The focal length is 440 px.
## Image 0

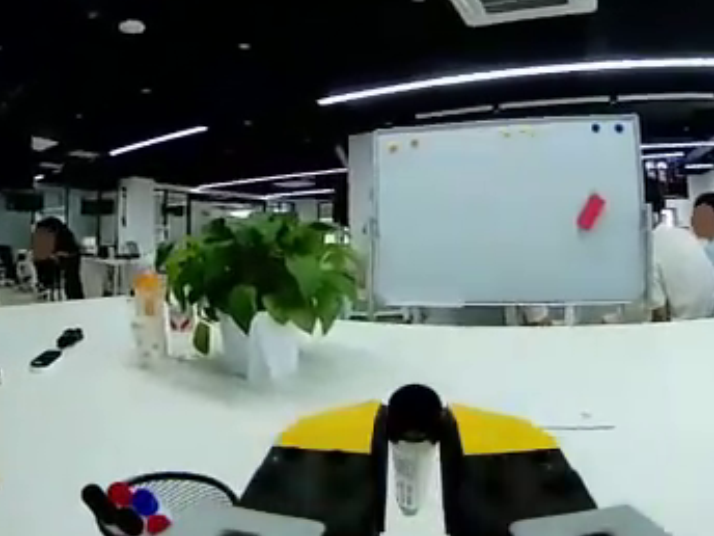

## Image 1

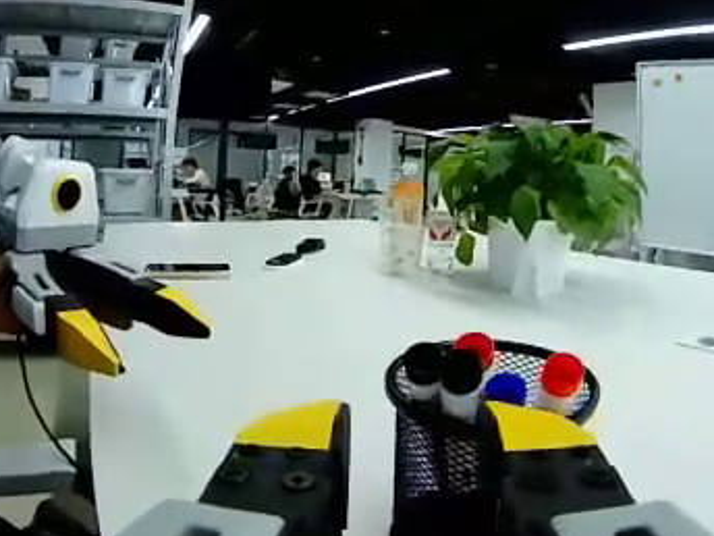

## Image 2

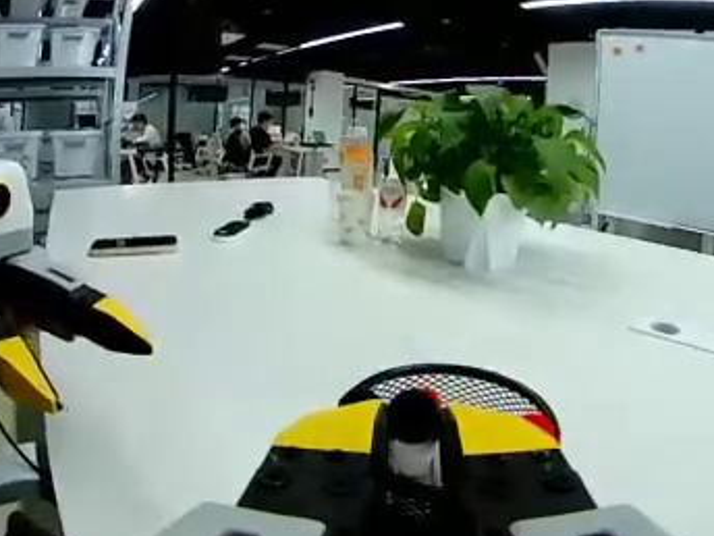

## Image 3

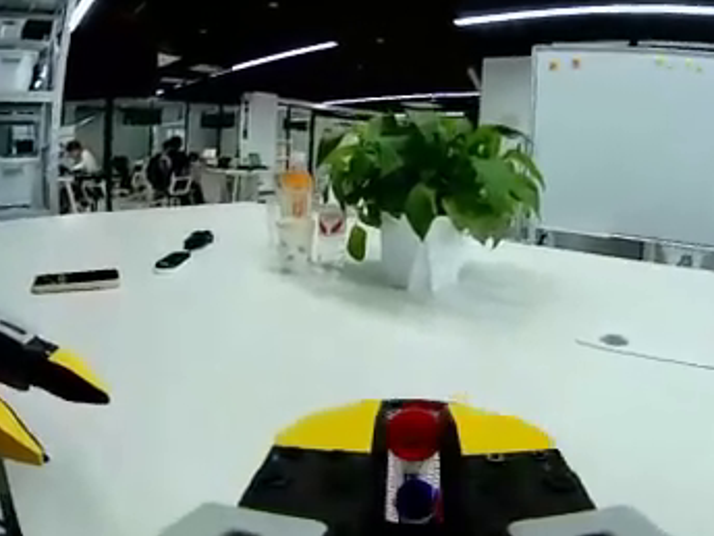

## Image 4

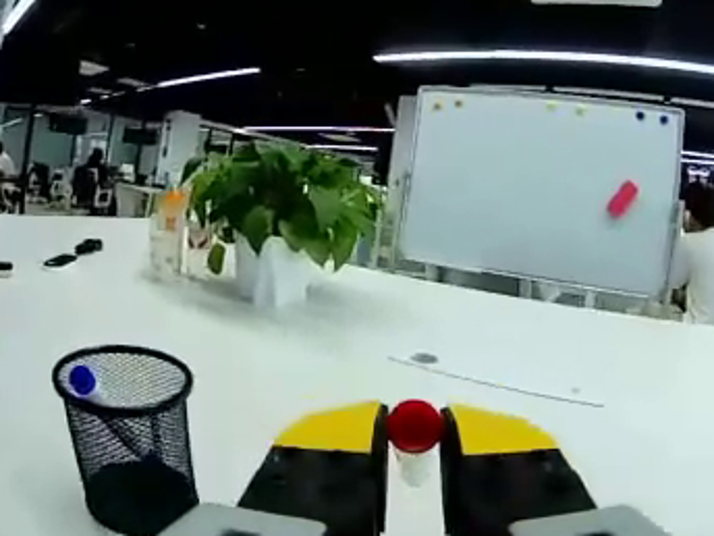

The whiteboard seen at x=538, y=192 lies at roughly 4.1 feet from the camera.
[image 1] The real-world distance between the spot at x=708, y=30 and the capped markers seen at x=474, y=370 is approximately 14.2 feet.
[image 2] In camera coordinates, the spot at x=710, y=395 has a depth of 1.0 feet.
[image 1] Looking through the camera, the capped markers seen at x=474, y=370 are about 0.4 feet away.
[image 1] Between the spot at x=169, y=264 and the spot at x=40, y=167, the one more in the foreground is the spot at x=40, y=167.
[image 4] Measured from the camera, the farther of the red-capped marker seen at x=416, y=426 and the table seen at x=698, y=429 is the table.
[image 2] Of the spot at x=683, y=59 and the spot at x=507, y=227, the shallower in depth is the spot at x=507, y=227.
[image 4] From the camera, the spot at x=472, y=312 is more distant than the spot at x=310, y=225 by 0.6 feet.
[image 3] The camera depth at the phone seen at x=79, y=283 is 2.0 feet.
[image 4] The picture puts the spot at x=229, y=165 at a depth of 2.4 feet.
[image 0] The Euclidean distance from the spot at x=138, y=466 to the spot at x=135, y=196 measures 19.1 feet.
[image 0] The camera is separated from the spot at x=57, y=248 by 15.0 feet.
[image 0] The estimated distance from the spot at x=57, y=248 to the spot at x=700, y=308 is 20.0 feet.
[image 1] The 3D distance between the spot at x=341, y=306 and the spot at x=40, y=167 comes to 1.5 feet.
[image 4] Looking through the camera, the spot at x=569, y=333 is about 2.5 feet away.
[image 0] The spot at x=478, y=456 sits 0.3 feet from the camera.
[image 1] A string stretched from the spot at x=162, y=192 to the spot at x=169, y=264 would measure 4.8 feet.
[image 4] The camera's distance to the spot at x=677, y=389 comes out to 1.6 feet.
